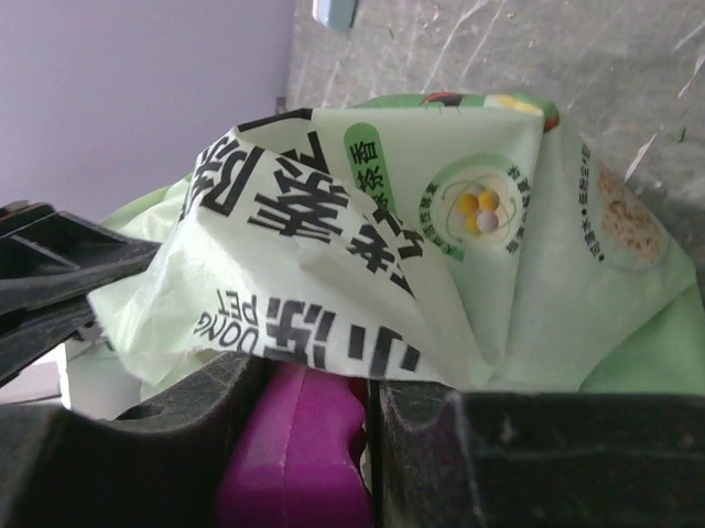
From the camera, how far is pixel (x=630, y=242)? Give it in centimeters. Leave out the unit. 16.8
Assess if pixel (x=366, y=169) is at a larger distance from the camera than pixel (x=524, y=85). No.
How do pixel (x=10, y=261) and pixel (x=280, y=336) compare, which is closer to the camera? pixel (x=280, y=336)
